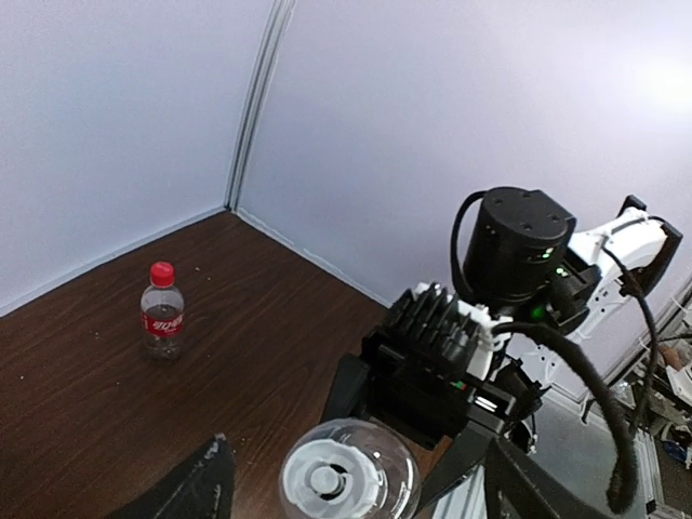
If a spotlight sweeping sideways lit the red-label bottle at 162,314 first and then the cap at 324,479, which way was it moving, right or left?
right
A robot ignoring depth compares the image sizes of the cap at 324,479 and the red-label bottle at 162,314. Would it underestimate or overestimate the true size of the red-label bottle at 162,314 relative to the cap at 324,479?
underestimate
Cutting a taut straight cable from the camera to each object, which object, the red-label bottle at 162,314 or the cap at 324,479, gets the longer cable?
the red-label bottle
To stack the red-label bottle at 162,314 on top of the cap at 324,479, which way across the picture must the red-label bottle at 162,314 be moved, right or left?
right
